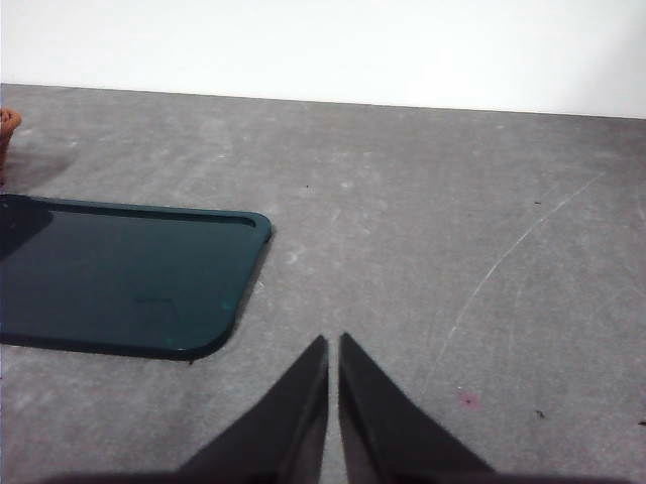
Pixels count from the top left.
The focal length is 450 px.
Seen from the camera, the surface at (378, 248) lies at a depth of 36.5 centimetres.
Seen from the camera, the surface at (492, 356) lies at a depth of 27.2 centimetres.
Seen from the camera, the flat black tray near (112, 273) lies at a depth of 32.6 centimetres.
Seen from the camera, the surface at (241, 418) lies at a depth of 8.1 centimetres.
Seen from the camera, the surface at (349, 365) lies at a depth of 10.1 centimetres.
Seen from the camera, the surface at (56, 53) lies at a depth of 70.0 centimetres.
